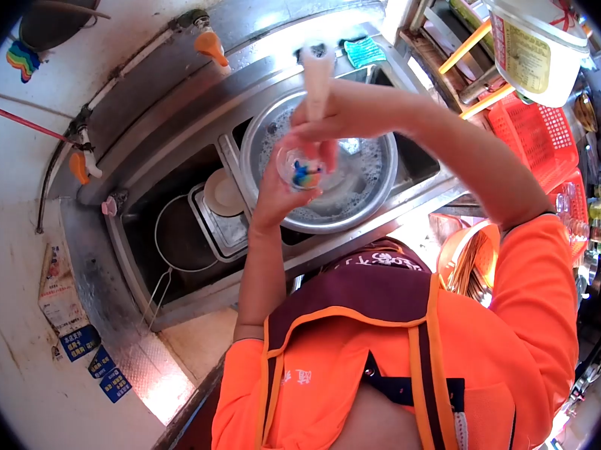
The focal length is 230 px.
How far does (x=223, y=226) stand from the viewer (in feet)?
2.203

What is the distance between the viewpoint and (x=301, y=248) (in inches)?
19.80

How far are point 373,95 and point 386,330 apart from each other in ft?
0.700

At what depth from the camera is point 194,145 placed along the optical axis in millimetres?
513

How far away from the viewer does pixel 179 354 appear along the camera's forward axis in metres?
0.617

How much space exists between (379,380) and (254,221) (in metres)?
0.272

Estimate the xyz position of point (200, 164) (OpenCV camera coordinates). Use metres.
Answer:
(-0.311, -0.190, 0.657)

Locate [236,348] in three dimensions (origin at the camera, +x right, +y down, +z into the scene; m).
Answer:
(-0.092, 0.178, 0.290)

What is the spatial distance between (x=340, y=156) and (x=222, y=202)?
1.195ft

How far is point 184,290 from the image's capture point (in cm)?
77.3

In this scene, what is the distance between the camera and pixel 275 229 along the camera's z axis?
1.172ft

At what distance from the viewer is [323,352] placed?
0.696ft

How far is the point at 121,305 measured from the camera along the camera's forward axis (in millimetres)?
513

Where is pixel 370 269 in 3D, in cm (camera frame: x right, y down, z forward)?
(8.9, 5.7, 28.0)

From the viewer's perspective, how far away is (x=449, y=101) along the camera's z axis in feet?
1.625

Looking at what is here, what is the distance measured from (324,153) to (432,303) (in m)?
0.191

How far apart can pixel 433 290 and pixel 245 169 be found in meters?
0.438
